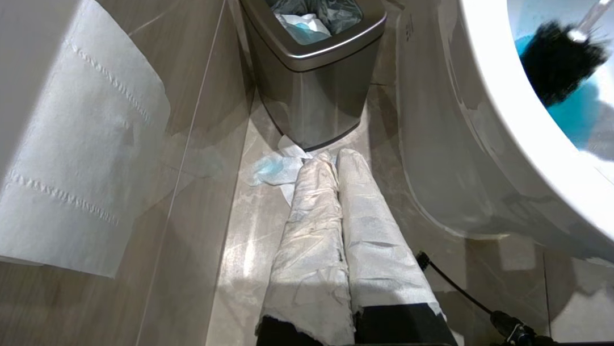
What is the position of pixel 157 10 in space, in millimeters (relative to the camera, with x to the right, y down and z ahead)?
(-162, -175, 393)

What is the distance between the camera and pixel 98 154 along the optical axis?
0.160 metres

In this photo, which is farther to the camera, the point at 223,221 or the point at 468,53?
the point at 223,221

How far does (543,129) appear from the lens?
1.109 ft

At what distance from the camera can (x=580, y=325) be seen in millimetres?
706

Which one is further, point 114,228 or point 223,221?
point 223,221

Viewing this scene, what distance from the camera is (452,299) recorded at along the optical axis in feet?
2.342

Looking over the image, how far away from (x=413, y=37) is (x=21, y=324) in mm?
722

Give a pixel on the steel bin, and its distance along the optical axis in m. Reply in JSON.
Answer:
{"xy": [312, 60], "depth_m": 0.528}

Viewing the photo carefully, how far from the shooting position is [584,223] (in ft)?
1.022

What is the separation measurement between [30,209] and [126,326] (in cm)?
30.4

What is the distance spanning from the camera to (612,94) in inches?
20.66

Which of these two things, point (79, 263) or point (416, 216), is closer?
point (79, 263)

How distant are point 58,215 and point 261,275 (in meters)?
0.578

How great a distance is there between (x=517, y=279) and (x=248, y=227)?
21.72 inches

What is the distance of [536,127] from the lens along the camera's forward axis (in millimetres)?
339

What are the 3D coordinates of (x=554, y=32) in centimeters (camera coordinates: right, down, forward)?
(36.7, -20.9, 55.3)

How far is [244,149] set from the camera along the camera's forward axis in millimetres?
811
